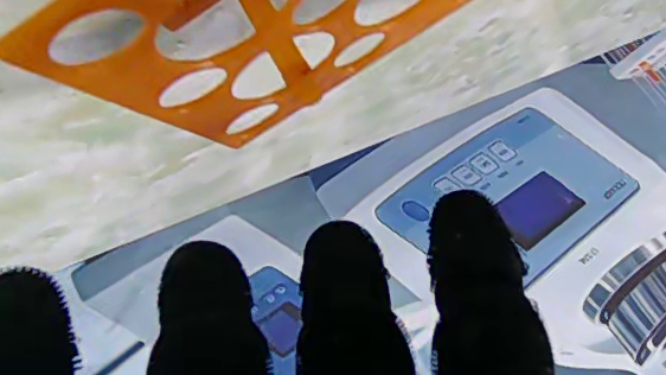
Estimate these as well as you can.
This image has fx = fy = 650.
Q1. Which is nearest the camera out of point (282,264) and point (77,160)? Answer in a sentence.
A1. For point (282,264) versus point (77,160), closer to the camera is point (77,160).

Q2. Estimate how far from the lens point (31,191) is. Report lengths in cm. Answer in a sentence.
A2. Point (31,191) sits 28.4 cm from the camera.

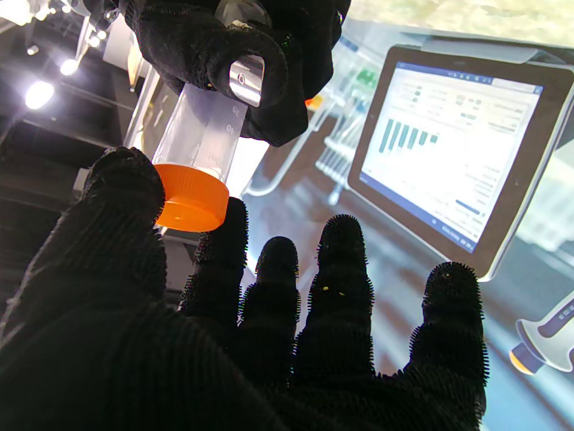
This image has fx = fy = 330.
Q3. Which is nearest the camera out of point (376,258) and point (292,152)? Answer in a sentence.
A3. For point (376,258) versus point (292,152), closer to the camera is point (376,258).

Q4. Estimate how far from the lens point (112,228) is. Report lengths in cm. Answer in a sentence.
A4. Point (112,228) sits 6.9 cm from the camera.

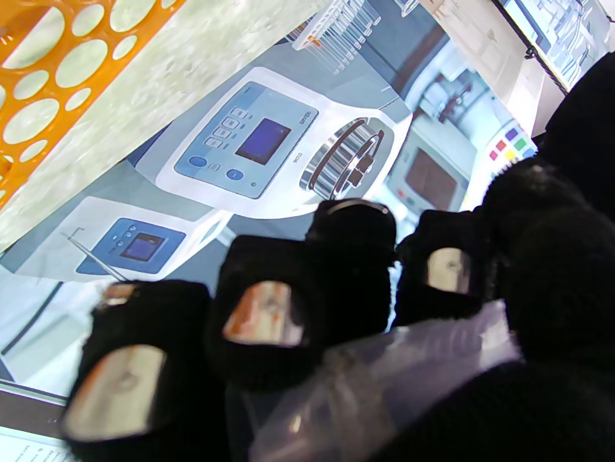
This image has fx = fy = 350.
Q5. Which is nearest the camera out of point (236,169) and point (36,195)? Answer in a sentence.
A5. For point (236,169) versus point (36,195), closer to the camera is point (36,195).

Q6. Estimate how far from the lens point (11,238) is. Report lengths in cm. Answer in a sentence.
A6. Point (11,238) sits 38.2 cm from the camera.

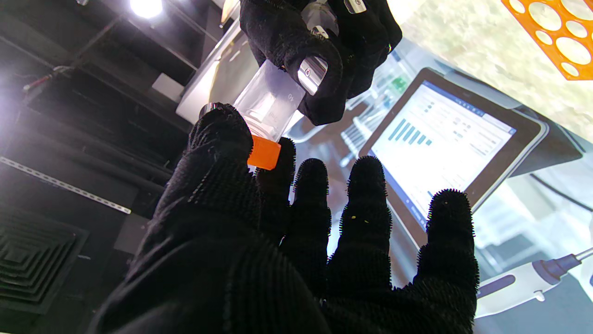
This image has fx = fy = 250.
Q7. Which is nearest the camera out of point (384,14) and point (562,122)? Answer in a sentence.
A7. For point (384,14) versus point (562,122), closer to the camera is point (384,14).

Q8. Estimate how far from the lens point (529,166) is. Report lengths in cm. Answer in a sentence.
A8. Point (529,166) sits 53.5 cm from the camera.

